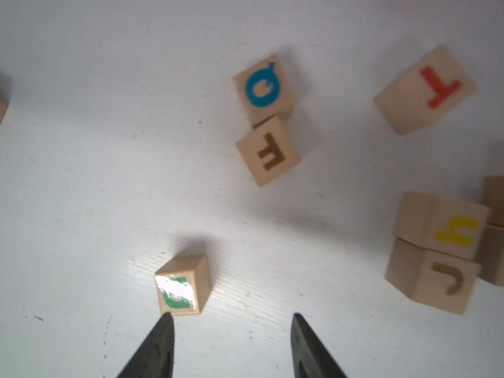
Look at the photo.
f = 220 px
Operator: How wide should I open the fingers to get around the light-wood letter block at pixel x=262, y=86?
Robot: Approximately 3.0cm
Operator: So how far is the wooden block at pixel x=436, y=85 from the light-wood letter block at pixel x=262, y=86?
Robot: Approximately 9.4cm
